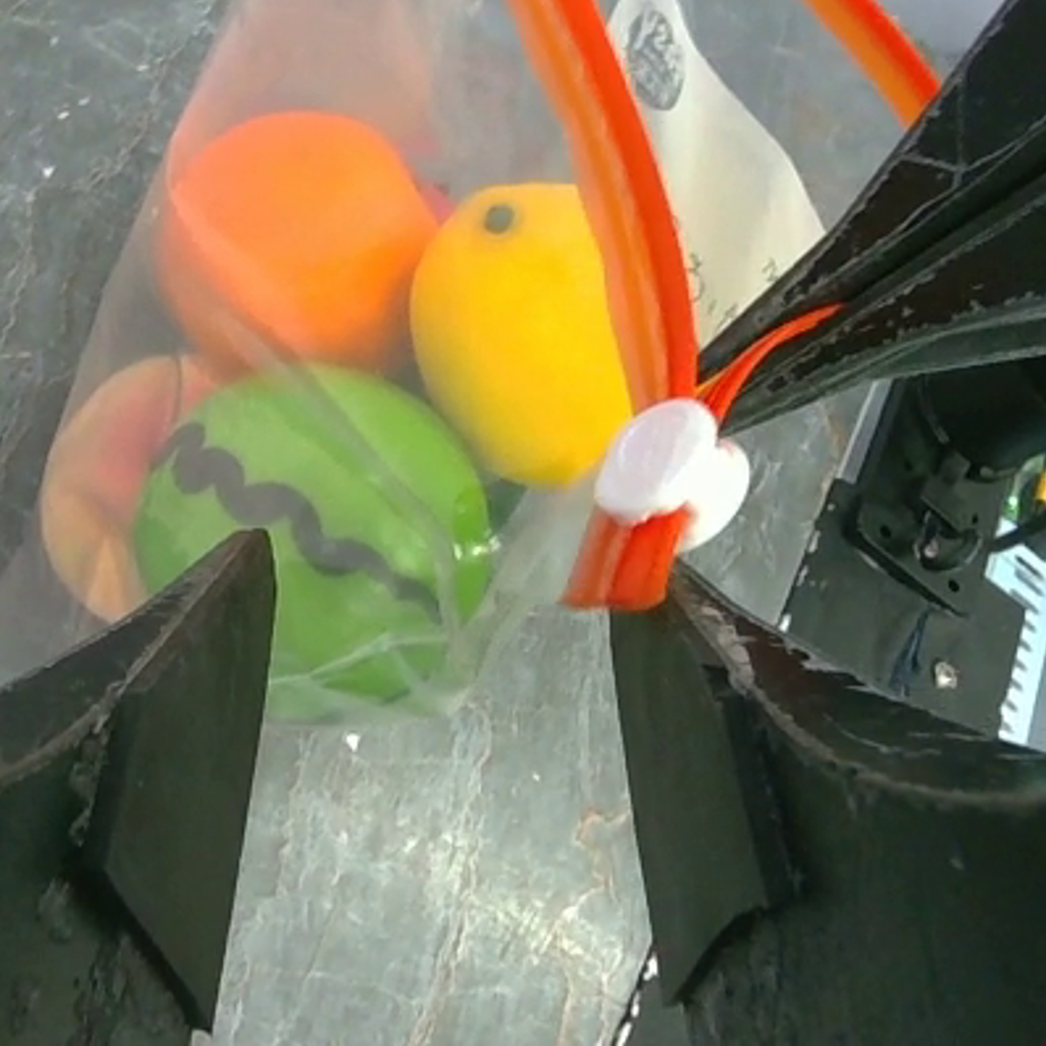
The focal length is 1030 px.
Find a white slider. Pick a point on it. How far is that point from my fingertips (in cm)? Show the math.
Where the fingertips would meet: at (436, 546), depth ≈ 14.9 cm
White slider: at (666, 466), depth ≈ 11.1 cm
Forward = object depth - fingertip depth = 11.1 - 14.9 = -3.8 cm
Right of the fingertips ≈ 2.5 cm
Down from the fingertips ≈ -1.3 cm
Distance = √(forward² + right² + down²) = √((-3.8)² + 2.5² + (-1.3)²) = 4.7 cm
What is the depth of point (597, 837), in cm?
35.1
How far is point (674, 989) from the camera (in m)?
0.100
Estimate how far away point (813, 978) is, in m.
0.068
